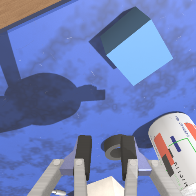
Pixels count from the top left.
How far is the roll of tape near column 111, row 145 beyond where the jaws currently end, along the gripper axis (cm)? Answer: Around 7.1 cm forward.
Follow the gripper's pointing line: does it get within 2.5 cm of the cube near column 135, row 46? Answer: no
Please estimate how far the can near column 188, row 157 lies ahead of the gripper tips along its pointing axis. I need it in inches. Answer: The can near column 188, row 157 is 1.1 in ahead.
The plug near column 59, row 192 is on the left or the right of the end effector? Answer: Left, that's it.
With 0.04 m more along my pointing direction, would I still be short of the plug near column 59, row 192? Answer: yes
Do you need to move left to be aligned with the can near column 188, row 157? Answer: no
